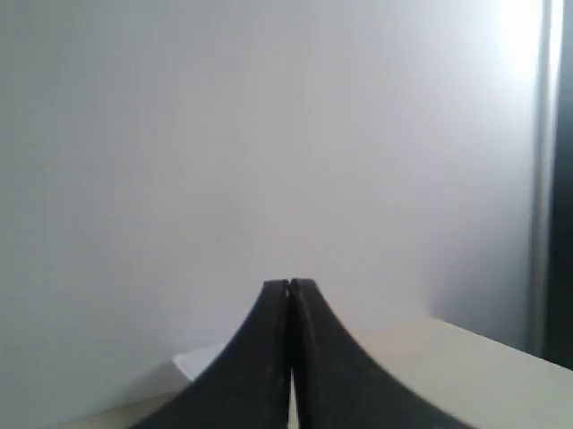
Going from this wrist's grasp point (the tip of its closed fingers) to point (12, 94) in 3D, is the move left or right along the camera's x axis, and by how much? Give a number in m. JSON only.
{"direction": "left", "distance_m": 0.328}

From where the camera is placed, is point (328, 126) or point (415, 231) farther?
point (415, 231)

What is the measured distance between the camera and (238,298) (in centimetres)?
76.2

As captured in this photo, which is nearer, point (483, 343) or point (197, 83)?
point (197, 83)

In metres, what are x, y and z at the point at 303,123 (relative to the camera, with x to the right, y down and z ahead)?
(0.033, -0.129, 0.796)

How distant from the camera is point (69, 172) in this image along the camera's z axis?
581 mm

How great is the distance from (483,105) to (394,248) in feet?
1.419

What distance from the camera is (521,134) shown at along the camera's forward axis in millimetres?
1212

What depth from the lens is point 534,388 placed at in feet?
2.605

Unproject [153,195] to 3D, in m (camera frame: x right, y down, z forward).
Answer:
(-0.194, 0.001, 0.652)

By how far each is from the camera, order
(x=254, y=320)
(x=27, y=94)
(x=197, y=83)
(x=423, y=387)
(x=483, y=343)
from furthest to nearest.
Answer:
(x=483, y=343), (x=423, y=387), (x=197, y=83), (x=27, y=94), (x=254, y=320)

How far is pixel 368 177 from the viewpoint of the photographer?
912 mm

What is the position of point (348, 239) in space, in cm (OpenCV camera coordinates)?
(13.1, 9.3, 90.2)

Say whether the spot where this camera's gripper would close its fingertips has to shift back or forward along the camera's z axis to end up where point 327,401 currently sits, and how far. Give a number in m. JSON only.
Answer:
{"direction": "back", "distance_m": 0.055}

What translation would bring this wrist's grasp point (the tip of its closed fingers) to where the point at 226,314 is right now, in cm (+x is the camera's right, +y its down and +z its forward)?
(-10.2, 17.2, 63.2)

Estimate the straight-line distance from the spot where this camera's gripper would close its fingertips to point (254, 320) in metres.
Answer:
0.029

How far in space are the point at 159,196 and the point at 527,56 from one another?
102.5cm

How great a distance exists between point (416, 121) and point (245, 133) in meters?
0.432

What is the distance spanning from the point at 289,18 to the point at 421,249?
61.0 cm

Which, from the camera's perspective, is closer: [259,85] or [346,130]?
[259,85]

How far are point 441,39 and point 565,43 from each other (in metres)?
0.387

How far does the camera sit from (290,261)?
81.9cm

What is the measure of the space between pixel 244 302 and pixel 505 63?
2.881 feet

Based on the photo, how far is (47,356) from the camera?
1.960 feet

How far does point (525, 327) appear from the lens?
138.9 centimetres

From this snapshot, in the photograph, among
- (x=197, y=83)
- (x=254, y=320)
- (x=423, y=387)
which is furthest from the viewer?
(x=423, y=387)

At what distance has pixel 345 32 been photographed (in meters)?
0.821
